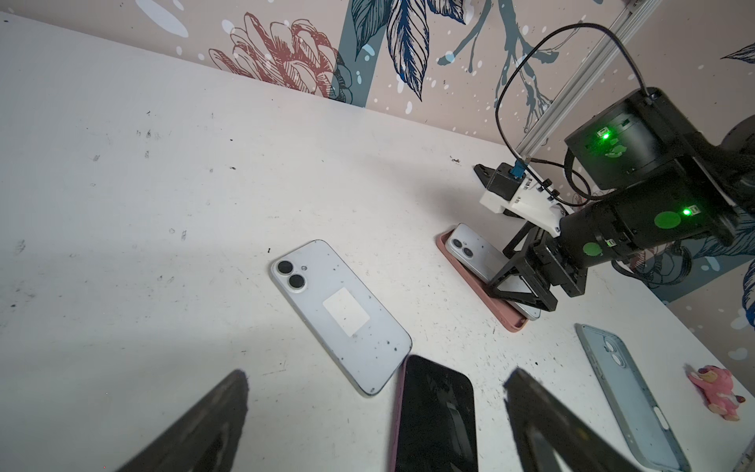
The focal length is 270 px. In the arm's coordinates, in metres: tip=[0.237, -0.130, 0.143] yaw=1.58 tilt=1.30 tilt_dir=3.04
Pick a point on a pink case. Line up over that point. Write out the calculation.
Pink case: at (506, 319)
Spot straight below the gripper: (299, 455)
Error right in the image ≈ 0.227 m
Error up in the image ≈ 0.134 m
Image right, in the arm's axes = (cos(yaw), sin(yaw)) = (cos(1.58), sin(1.58)) = (-0.009, 1.000)
Image up, in the arm's axes = (-sin(yaw), cos(yaw)) = (-1.000, -0.009)
Move = error right × image right + error up × image up = 0.227 × (-0.009, 1.000) + 0.134 × (-1.000, -0.009) = (-0.136, 0.226) m
New position = tip + move = (0.237, -0.130) + (-0.136, 0.226) = (0.101, 0.096) m
Length of the move = √((-0.136)² + 0.226²) = 0.264 m
Lined up before moving (within 0.02 m)? 0.264 ≥ 0.02, so no
